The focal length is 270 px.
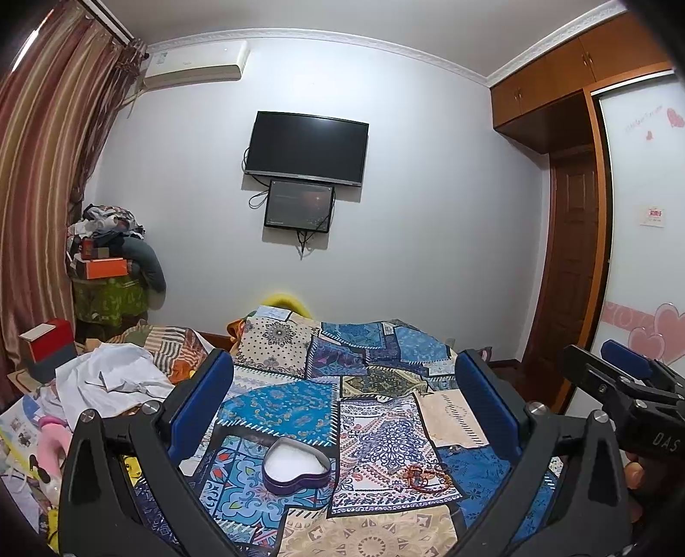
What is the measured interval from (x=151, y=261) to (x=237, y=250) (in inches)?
23.24

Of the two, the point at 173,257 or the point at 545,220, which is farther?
the point at 545,220

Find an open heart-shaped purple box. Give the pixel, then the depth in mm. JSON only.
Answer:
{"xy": [297, 466], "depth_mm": 315}

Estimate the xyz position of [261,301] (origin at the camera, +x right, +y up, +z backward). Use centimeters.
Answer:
(-52.9, -15.3, -166.7)

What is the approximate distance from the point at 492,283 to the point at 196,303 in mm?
2206

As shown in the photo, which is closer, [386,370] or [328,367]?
[386,370]

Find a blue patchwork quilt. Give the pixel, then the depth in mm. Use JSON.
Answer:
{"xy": [364, 377], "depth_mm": 686}

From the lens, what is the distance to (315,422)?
1.477 ft

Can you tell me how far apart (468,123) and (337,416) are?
2.146 meters

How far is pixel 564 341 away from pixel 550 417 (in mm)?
2212

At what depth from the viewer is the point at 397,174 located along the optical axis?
164.7cm

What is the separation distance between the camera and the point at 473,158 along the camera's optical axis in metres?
1.696

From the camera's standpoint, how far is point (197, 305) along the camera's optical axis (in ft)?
5.270

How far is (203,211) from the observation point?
1519 millimetres

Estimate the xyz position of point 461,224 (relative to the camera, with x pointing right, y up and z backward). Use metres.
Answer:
(0.863, 0.391, -1.757)

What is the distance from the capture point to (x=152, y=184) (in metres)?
1.425

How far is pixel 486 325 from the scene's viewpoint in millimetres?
1932

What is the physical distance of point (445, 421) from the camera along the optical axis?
459 millimetres

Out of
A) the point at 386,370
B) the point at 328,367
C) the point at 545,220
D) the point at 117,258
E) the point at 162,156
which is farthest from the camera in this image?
the point at 545,220
